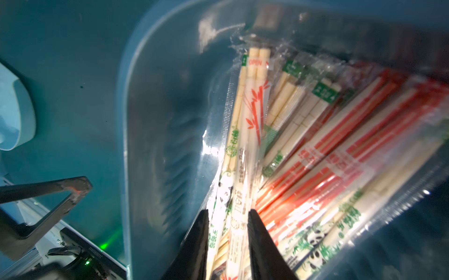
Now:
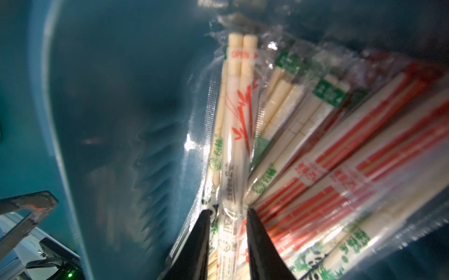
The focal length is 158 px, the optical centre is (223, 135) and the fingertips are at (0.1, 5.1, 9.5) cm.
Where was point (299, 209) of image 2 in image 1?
[301, 189]
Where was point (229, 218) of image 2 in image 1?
[240, 199]
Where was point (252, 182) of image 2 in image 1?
[262, 167]
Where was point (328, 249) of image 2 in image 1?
[327, 228]
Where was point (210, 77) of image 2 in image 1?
[229, 80]
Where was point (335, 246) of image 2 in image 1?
[333, 225]
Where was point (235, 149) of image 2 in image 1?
[248, 137]
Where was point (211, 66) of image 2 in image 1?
[230, 71]
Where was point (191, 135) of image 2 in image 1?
[209, 129]
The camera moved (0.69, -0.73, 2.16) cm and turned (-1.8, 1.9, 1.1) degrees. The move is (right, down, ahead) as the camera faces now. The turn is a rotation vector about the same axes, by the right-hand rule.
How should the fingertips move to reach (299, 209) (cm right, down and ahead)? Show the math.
Match in image 1: (301, 189)
Lens distortion: small
With the camera's turn undone = (301, 189) rotated by (1.8, -1.9, -1.1) degrees = (295, 181)
Shift in y = 181 - 209 = -28 px
Pixels from centre = 181 - 135 = 46 px
Depth = (focal length * move down - pixels from centre * move ahead) / shift = (158 * (-0.73) - 46 * 2.16) / (-28) = (-115.34 - 99.36) / (-28) = -214.7 / (-28) = 7.7 cm
Right of the camera ≈ 3.7 cm
Down from the camera ≈ 3.4 cm
From the fingertips = (right, down, depth) - fingertips = (3.7, 3.4, 7.7) - (0.1, 5.1, 9.5) = (3.6, -1.7, -1.8) cm
Between the fingers? no
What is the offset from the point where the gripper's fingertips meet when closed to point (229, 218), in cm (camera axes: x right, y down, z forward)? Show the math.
Match in image 1: (240, 199)
Lens distortion: small
With the camera's turn undone = (240, 199) rotated by (1.8, -1.9, -1.1) degrees = (236, 193)
Shift in y = 193 - 218 = -25 px
Pixels from centre = 193 - 135 = 58 px
Depth = (focal length * move down - pixels from centre * move ahead) / shift = (158 * (-0.73) - 58 * 2.16) / (-25) = (-115.34 - 125.28) / (-25) = -240.62 / (-25) = 9.6 cm
Right of the camera ≈ 0.4 cm
Down from the camera ≈ 4.8 cm
From the fingertips = (right, down, depth) - fingertips = (0.4, 4.8, 9.6) - (0.1, 5.1, 9.5) = (0.3, -0.3, 0.1) cm
Between the fingers? yes
